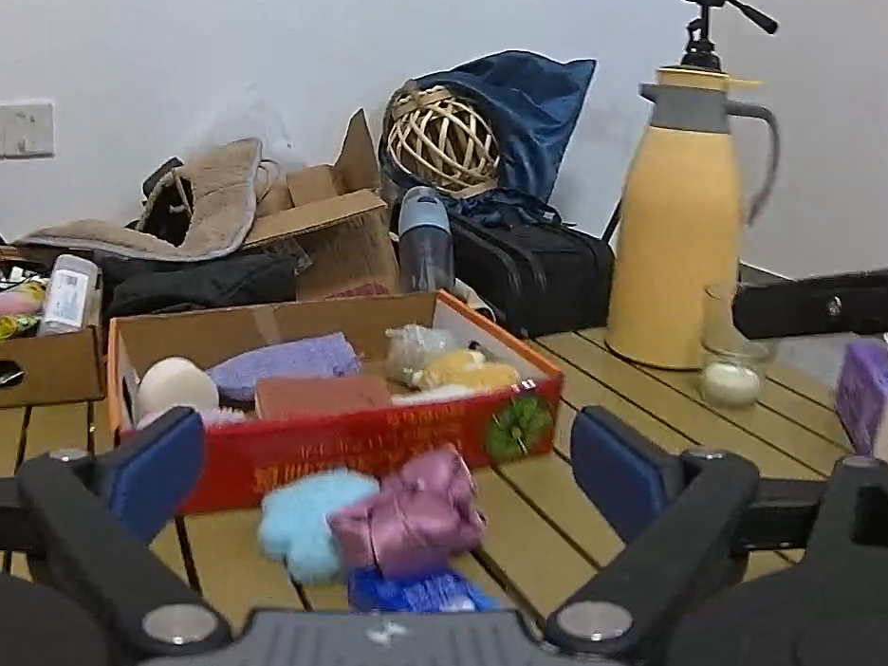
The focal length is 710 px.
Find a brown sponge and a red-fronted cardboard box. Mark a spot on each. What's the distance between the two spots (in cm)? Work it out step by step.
Brown sponge: at (322, 395), depth ≈ 49.8 cm
Red-fronted cardboard box: at (355, 449), depth ≈ 46.1 cm
Difference across the image ≈ 3.9 cm
Depth difference = 49.8 - 46.1 = 3.7 cm
Total distance = √(difference across the image² + depth difference²) = √(3.9² + 3.7²) = 5.4 cm
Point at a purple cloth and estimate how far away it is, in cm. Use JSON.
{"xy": [290, 351], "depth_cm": 62.3}
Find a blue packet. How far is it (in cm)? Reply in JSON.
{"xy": [416, 590], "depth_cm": 34.2}
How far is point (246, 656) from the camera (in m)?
0.06
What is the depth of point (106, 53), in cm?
106.9
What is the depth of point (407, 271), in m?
0.89
